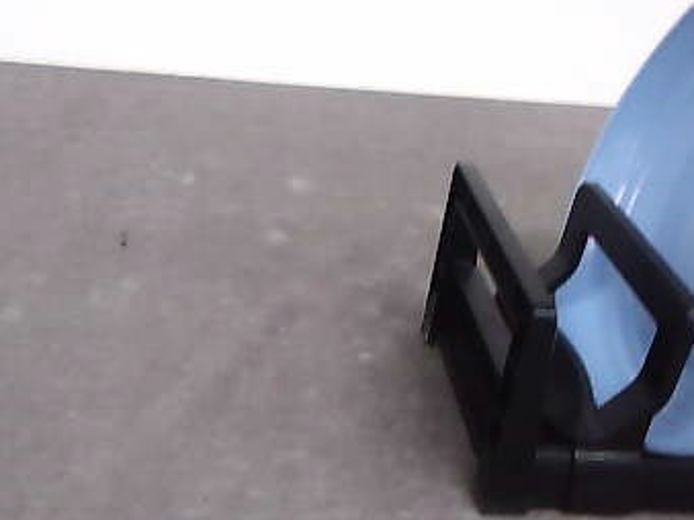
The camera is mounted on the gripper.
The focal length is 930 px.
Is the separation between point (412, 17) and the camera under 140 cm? yes
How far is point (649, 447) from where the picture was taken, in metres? 0.312 m
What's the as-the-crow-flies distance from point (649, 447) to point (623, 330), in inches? 2.6 in
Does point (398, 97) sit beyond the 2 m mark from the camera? no
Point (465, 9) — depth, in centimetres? 70.4 cm
